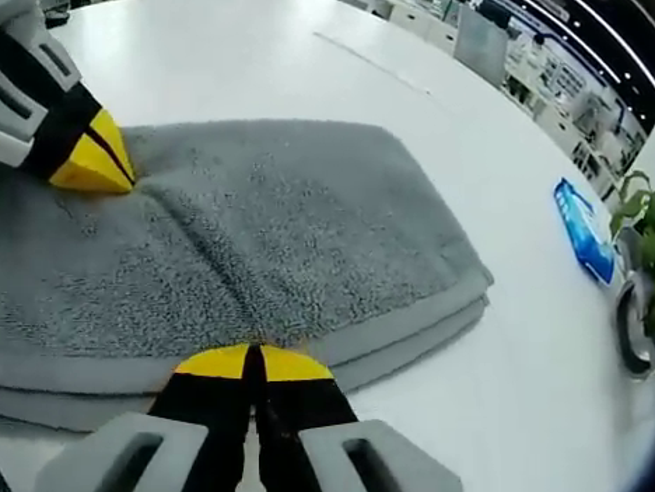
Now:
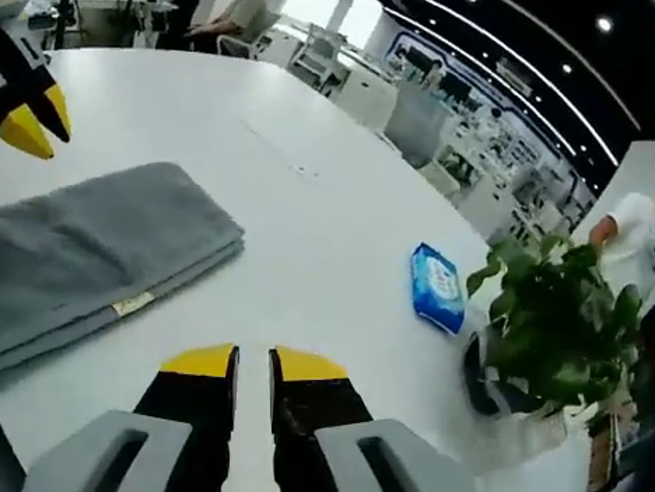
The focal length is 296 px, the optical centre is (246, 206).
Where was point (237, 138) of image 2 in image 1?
[345, 59]
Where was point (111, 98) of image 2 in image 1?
[162, 31]
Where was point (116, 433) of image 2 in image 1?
on the gripper
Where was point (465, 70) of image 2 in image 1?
out of view
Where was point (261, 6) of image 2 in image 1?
out of view
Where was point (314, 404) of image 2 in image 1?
on the gripper
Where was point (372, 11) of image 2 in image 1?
out of view
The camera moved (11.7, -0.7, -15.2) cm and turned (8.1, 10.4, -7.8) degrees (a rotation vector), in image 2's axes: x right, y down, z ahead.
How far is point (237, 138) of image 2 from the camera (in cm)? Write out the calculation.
Match in image 1: (345, 59)
Lens distortion: too large to triangulate
Estimated depth ≈ 58.9 cm
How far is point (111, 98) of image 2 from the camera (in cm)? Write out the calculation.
Match in image 1: (162, 31)
Lens distortion: too large to triangulate
Estimated depth ≈ 53.6 cm
